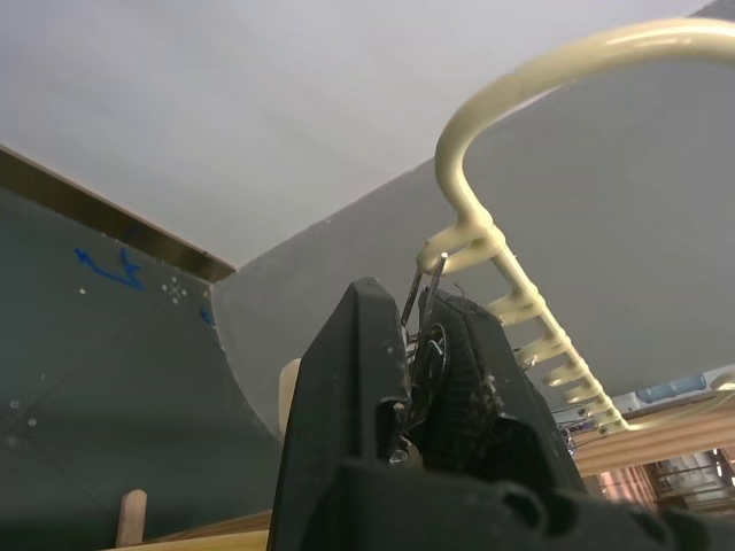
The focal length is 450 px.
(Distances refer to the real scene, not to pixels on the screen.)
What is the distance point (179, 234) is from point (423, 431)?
103.1cm

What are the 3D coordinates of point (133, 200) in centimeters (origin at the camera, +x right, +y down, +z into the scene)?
(-47.2, -15.5, 89.2)

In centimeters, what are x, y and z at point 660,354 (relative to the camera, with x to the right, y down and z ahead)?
(43.4, 11.3, 67.8)

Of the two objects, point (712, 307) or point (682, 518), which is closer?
point (682, 518)

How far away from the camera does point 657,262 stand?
2.200 ft

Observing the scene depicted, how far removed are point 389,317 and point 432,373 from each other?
0.56 inches

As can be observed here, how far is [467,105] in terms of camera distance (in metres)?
0.073

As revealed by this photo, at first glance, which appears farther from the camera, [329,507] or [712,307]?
[712,307]

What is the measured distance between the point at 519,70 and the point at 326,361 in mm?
54

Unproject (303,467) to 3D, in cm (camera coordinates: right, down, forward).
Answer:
(-1.0, 2.7, 6.4)

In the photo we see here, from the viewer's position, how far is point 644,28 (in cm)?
6.0

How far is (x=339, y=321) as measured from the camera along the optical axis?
0.259 feet

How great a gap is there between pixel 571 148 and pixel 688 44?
2.455ft

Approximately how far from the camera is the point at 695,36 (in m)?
0.057

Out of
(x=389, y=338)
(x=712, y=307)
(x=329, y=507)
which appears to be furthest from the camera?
(x=712, y=307)

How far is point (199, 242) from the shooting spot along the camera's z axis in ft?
3.400

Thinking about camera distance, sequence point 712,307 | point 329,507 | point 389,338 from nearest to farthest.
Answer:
1. point 329,507
2. point 389,338
3. point 712,307

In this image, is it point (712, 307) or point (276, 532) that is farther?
point (712, 307)

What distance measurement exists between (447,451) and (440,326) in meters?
0.024

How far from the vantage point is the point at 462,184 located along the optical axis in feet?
0.272

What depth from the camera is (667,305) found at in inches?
26.23

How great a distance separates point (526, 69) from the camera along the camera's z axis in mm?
70
